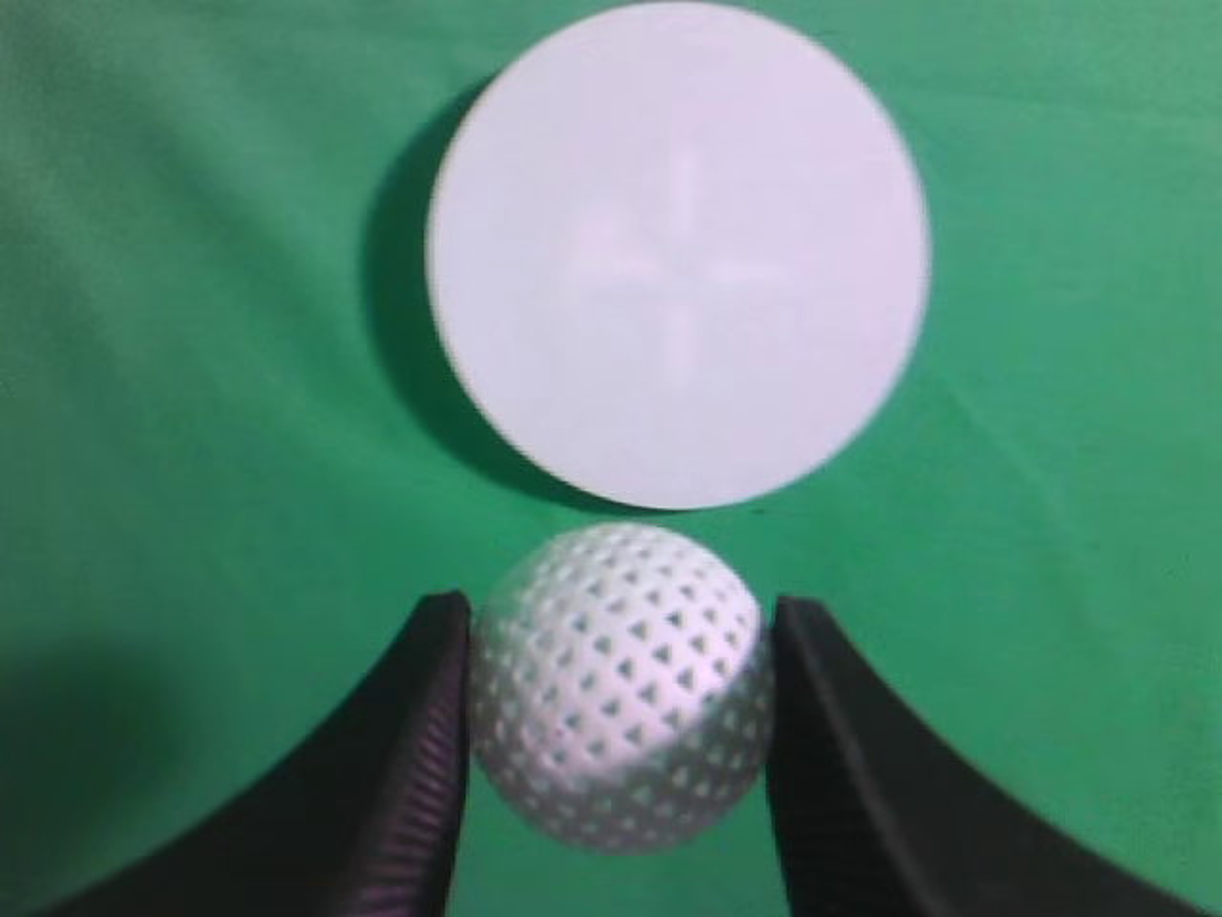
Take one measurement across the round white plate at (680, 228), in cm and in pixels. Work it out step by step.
True span ≈ 12.3 cm
Edge pixels: (428, 255), (928, 255)
Apparent span = 928 - 428 = 500 px
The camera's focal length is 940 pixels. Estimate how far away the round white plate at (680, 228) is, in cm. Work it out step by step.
Depth = focal length · true span / apparent span = 940 · 12.3 / 500 = 23.1 cm
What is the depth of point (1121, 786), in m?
0.24
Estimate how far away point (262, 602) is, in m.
0.26
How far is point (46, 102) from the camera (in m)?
0.25
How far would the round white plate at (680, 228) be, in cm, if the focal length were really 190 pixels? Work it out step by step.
Depth = focal length · true span / apparent span = 190 · 12.3 / 500 = 4.7 cm
